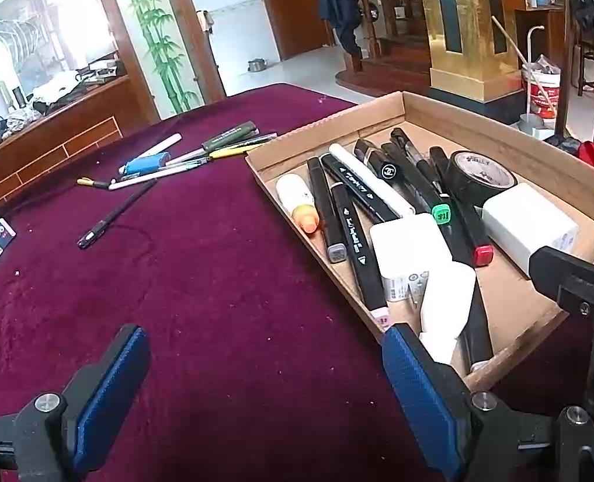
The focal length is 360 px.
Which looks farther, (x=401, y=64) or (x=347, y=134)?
(x=401, y=64)

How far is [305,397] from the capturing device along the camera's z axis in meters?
0.185

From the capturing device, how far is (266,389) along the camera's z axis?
0.193 metres

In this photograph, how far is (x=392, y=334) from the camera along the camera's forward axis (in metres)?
0.110

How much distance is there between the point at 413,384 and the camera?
3.53 inches

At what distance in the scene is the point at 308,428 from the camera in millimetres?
170

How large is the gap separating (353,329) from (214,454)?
0.357 ft

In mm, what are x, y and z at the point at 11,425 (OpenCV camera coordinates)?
(-66, 45, 57)

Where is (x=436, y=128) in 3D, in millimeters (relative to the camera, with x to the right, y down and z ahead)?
(153, -120, 358)

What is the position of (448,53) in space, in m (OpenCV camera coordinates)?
(0.934, -1.108, 1.818)

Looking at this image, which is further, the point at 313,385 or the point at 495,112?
the point at 495,112

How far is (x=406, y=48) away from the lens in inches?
107.47

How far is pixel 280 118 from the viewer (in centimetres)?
52.6

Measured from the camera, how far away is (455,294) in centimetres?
17.0

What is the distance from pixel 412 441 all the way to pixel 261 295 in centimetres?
14.4

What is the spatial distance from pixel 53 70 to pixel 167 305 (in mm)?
1251

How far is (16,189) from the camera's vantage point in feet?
3.146

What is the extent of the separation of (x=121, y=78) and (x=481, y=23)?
1800mm

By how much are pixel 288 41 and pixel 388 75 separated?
2.432 meters

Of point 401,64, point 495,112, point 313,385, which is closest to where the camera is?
point 313,385

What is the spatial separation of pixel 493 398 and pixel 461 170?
199mm

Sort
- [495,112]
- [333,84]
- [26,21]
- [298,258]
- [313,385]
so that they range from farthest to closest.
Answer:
[333,84], [495,112], [26,21], [298,258], [313,385]

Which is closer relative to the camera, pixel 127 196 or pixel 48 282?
pixel 48 282
